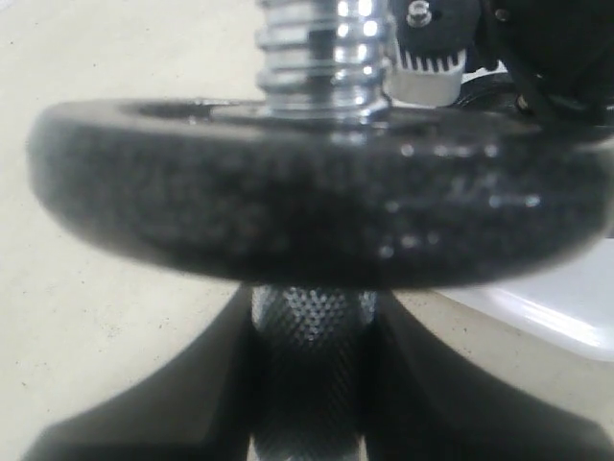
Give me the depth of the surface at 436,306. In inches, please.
10 inches
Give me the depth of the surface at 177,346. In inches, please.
11 inches
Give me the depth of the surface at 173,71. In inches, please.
16 inches
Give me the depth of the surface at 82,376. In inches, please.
11 inches
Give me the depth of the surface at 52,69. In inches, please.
17 inches
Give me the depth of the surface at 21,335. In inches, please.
12 inches
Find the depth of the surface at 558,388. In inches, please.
9 inches
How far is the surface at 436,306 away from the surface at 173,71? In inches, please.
12 inches
